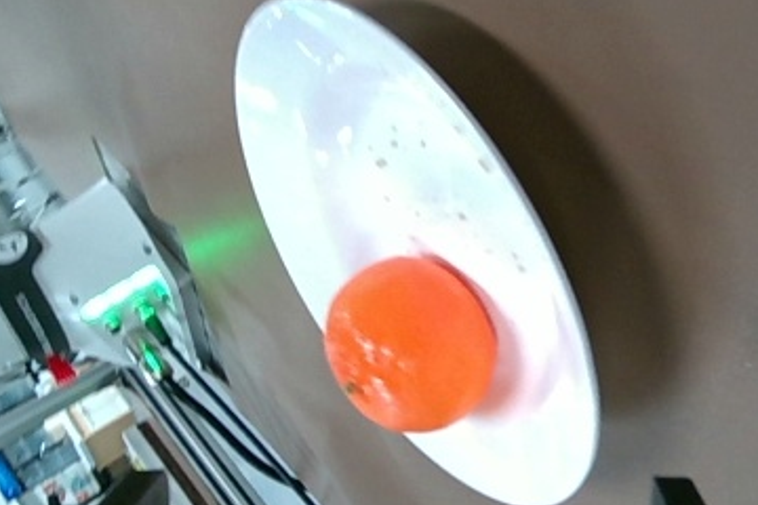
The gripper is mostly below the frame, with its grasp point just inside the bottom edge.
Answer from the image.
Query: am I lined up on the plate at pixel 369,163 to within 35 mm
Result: No.
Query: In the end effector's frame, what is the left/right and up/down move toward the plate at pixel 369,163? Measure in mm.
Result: Left by 30 mm and up by 53 mm.
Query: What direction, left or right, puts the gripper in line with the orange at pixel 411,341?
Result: Left.
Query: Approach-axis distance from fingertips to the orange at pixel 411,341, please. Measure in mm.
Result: About 144 mm.
